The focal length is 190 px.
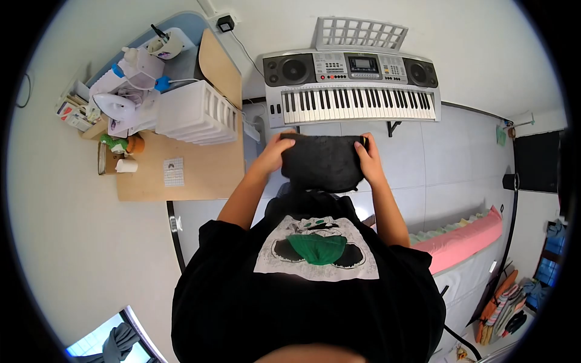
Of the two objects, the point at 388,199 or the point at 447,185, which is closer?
the point at 388,199

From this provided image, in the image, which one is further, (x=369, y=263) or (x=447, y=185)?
(x=447, y=185)

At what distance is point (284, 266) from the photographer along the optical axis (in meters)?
0.213

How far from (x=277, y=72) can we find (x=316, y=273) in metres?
0.825

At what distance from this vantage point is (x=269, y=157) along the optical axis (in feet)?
1.281

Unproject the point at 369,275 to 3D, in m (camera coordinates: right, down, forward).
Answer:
(0.105, 0.132, 0.201)

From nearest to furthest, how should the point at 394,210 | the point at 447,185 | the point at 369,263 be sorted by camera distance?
the point at 369,263 → the point at 394,210 → the point at 447,185

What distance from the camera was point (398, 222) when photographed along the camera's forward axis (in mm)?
371

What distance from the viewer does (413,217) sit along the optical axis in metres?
1.413

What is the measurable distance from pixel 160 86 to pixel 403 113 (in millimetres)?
1066

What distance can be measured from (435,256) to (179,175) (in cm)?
166.1

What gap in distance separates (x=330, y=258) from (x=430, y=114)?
99.6cm

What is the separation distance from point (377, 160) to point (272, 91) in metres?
0.599

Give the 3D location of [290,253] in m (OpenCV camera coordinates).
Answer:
(0.001, 0.108, 0.238)

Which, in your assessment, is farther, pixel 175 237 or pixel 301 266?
pixel 175 237

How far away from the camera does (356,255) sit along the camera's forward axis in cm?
23.4

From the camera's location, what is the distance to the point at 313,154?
41.1 centimetres

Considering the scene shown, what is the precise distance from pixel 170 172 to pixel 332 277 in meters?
0.903

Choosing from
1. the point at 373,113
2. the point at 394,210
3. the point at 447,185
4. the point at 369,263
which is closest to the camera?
the point at 369,263

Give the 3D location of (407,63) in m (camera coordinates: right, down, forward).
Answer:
(0.628, -0.596, 0.712)

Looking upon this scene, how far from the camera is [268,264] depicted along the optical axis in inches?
8.56

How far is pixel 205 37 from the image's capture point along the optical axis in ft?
1.387

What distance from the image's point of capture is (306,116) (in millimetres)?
818
